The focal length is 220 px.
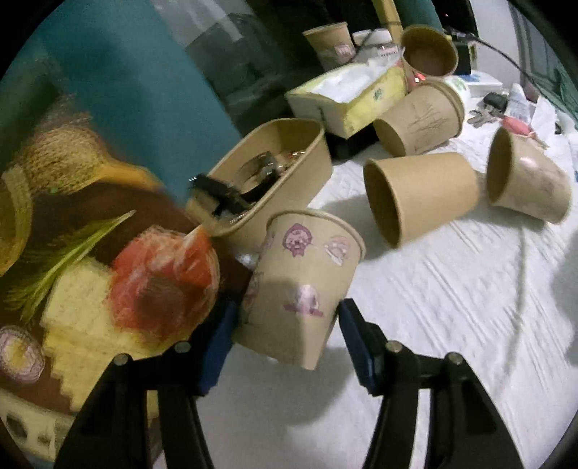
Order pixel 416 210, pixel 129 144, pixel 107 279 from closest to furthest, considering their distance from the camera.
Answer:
pixel 107 279
pixel 416 210
pixel 129 144

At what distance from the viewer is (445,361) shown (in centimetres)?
6.2

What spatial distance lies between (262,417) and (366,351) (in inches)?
5.28

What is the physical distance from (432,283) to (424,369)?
0.102 m

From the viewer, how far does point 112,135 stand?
0.149m

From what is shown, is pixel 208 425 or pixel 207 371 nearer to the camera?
pixel 207 371

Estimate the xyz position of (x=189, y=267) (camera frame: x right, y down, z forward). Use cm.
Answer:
(-6.8, 1.5, 14.6)

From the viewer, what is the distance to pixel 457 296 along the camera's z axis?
12.9 centimetres

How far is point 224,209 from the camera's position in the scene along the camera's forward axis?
9.67 inches

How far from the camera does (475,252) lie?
135mm

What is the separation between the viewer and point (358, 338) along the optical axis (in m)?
0.084

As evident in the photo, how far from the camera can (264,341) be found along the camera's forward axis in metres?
0.103

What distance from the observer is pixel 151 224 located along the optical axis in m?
0.119

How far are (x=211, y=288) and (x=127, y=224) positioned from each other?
80 mm

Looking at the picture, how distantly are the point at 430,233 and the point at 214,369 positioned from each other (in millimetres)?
188

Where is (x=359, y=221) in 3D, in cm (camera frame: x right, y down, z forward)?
(7.0, -2.4, 20.4)

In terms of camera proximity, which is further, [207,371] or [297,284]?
[297,284]

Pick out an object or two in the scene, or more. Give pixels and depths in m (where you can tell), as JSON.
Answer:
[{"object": "brown paper box", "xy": [275, 173]}, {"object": "tissue box", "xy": [347, 96], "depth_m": 0.179}, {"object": "printed bag", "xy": [90, 271]}]
